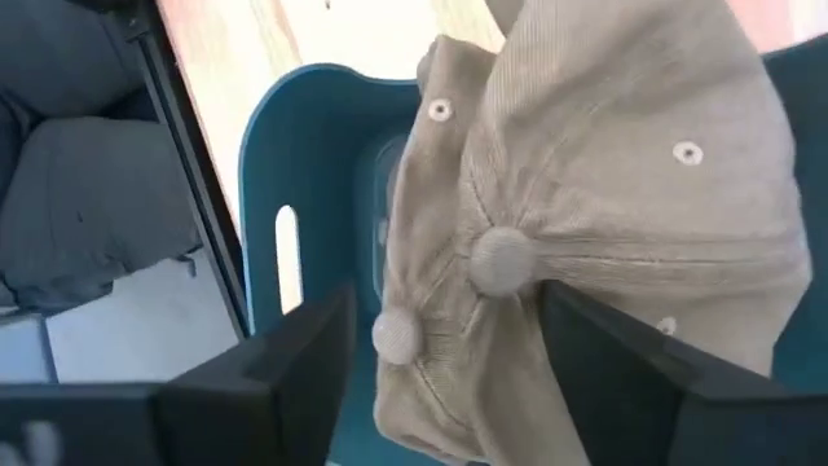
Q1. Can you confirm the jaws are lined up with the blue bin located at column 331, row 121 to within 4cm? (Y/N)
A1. N

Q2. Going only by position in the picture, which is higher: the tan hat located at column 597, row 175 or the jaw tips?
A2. the tan hat located at column 597, row 175

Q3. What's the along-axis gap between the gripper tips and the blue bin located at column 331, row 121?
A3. 13.3cm

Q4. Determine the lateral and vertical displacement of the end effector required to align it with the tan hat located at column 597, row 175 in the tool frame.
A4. right by 3.8cm; up by 3.1cm

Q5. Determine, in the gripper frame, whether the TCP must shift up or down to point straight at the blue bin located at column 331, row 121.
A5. up

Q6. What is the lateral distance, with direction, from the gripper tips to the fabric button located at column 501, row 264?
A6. right by 1.1cm

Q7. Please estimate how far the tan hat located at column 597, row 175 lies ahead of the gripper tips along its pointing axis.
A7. 1.2cm

